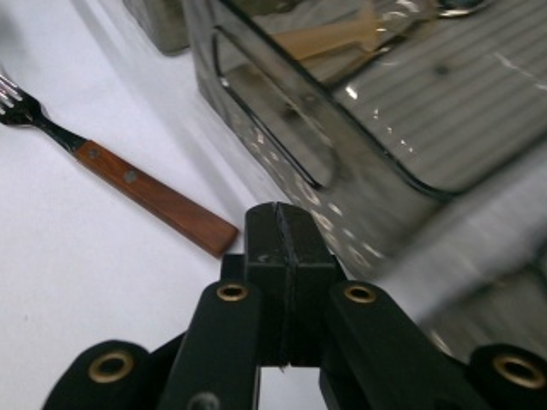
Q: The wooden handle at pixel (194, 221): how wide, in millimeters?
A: 13 mm
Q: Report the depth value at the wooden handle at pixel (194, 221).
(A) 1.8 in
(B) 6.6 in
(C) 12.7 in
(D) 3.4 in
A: B
